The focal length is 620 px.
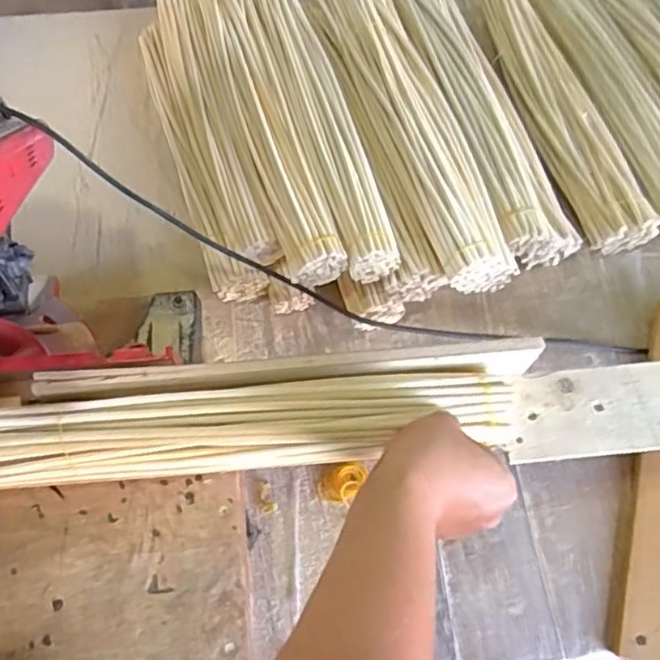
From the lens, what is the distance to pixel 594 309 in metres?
0.779

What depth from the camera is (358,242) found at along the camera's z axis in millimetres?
643

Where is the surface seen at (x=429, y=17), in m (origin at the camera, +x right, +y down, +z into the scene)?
(0.138, -0.440, 0.880)

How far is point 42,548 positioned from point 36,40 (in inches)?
33.22

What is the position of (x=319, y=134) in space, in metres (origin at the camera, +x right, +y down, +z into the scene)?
(-0.013, -0.222, 0.699)

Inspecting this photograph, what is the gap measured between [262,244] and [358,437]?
0.250m

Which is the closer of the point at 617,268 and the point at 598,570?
the point at 598,570

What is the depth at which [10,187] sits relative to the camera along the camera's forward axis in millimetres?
479

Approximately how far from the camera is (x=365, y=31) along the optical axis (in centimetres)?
76.7

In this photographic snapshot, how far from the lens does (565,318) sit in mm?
775

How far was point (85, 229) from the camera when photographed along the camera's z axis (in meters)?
0.781

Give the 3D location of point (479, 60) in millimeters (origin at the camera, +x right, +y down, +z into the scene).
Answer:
(203, -374, 875)

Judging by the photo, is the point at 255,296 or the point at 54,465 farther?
the point at 255,296

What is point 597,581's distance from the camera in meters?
0.638

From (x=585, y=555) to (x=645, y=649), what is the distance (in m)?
0.087

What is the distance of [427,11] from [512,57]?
136 mm

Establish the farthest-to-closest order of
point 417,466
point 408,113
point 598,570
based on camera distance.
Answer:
point 408,113 → point 598,570 → point 417,466

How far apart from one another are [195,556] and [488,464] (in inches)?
9.83

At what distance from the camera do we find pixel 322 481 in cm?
66.1

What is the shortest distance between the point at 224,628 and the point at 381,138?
54.2 centimetres

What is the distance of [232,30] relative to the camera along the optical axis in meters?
0.795

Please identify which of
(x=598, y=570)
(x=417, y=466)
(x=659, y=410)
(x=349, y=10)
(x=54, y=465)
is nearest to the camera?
(x=417, y=466)

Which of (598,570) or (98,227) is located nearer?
(598,570)
